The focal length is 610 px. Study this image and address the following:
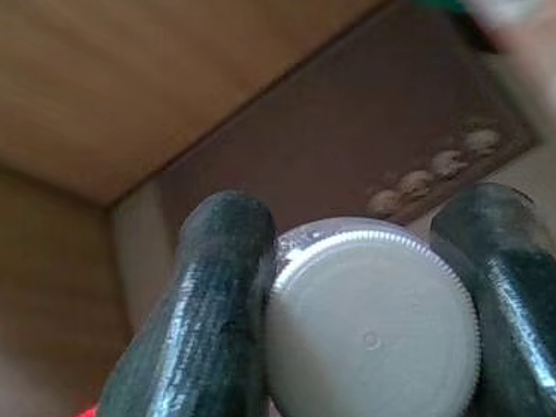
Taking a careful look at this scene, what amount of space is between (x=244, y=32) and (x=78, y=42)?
9.71 inches

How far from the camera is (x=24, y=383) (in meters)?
0.923

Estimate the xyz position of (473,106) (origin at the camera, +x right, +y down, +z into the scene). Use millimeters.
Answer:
(303, -158, 927)

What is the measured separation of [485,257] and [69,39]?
2.977 ft

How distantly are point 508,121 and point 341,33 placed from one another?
33.2cm

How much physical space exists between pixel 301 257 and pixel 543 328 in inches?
1.17

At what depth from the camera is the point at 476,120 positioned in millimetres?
919

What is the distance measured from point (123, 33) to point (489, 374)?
2.977 feet

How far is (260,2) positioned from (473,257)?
2.936 ft

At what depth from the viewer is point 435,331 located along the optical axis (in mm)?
73

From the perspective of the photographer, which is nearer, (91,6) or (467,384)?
(467,384)

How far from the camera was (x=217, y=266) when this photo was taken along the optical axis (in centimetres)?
7.3

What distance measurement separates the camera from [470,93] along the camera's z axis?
936 millimetres

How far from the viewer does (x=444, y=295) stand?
7.4 centimetres

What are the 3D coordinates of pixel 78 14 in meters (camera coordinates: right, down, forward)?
(-0.278, -0.272, 0.860)

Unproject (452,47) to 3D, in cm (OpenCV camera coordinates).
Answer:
(28.5, -26.4, 97.4)

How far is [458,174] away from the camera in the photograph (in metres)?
0.896

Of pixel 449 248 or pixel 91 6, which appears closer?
pixel 449 248

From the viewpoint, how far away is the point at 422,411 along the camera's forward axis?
0.235 ft

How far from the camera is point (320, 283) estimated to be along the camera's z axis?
0.076 metres
